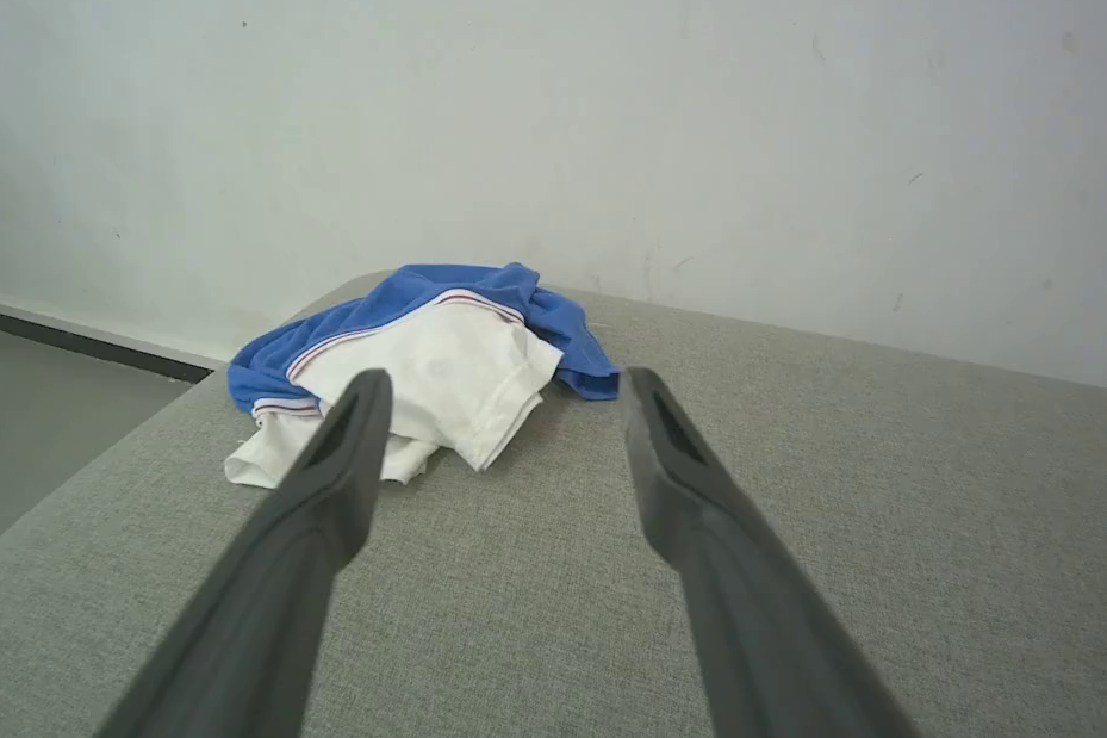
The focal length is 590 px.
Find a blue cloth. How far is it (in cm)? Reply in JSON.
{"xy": [411, 287], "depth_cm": 39.8}
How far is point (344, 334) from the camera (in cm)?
36.2
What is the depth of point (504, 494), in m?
0.305
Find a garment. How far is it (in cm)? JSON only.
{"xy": [468, 335], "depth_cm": 34.0}
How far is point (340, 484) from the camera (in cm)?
7.7
